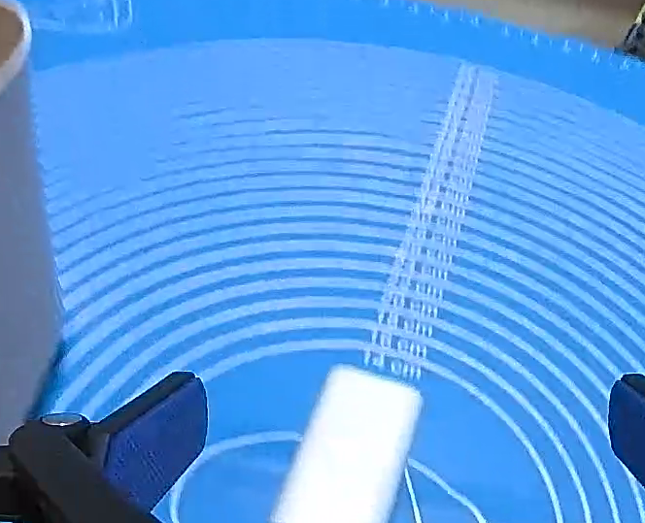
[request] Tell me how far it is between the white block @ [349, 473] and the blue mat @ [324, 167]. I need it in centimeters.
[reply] roughly 18 centimeters
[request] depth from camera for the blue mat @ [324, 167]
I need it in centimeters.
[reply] roughly 32 centimeters
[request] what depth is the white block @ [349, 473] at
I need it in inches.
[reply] roughly 7 inches
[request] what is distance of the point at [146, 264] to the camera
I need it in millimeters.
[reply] roughly 275 millimeters
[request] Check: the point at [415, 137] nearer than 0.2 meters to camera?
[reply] nope
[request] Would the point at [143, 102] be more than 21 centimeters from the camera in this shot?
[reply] yep
